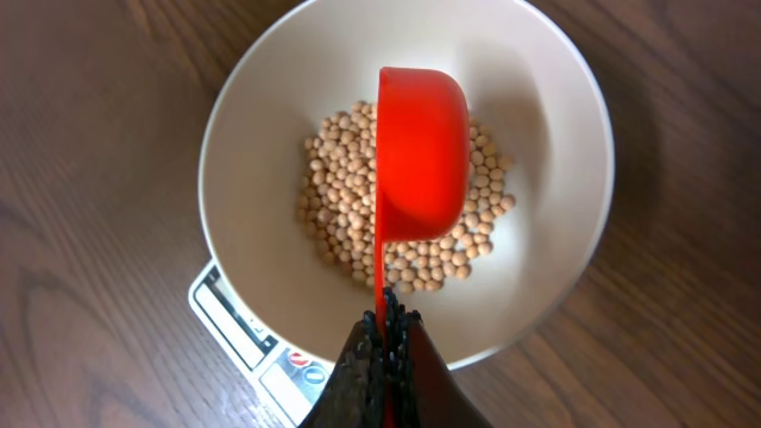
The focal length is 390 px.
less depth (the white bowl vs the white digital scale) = The white bowl
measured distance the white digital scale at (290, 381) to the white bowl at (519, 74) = 8in
